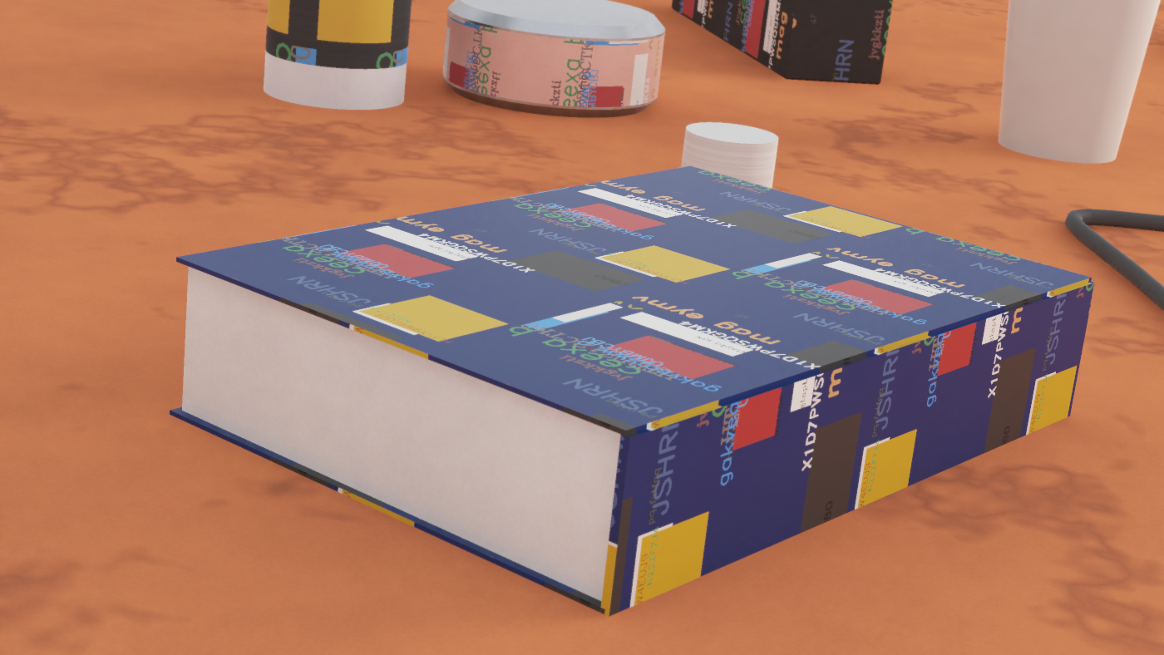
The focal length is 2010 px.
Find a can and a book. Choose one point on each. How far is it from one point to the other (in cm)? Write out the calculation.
Can: pixel (554, 56), depth ~ 74.6 cm
Book: pixel (626, 369), depth ~ 37.1 cm
Offset in the image plane ~ 11.0 cm
Depth offset = 74.6 - 37.1 = 37.5 cm
Straight-line distance = sqrt(offset in the image plane**2 + depth offset**2) = sqrt(11.0**2 + 37.5**2) = 39.1 cm
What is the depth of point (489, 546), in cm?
36.8
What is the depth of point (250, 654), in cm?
32.3
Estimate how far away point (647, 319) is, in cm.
40.2
